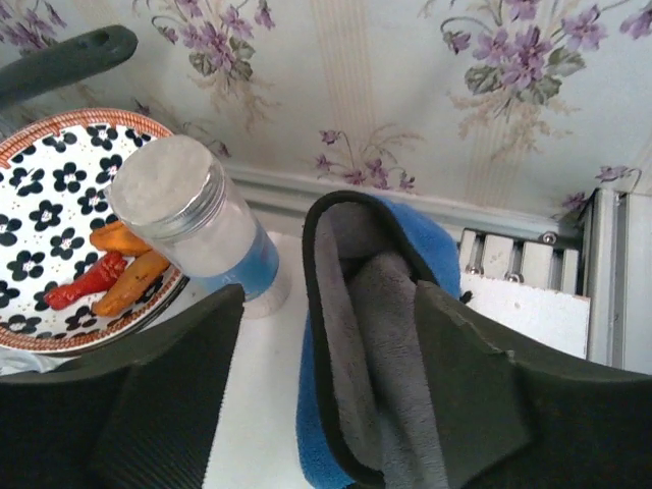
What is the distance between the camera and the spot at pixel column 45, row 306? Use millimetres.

310 millimetres.

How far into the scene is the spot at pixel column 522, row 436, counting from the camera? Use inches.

It's about 2.7 inches away.

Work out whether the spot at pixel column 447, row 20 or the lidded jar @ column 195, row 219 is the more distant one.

The spot at pixel column 447, row 20, I'd say.

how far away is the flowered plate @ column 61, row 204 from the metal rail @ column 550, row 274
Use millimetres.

409 millimetres or so.

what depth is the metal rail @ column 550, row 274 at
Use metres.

Maybe 0.307 metres.

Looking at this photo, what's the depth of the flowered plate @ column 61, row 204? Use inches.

Its depth is about 13.5 inches.

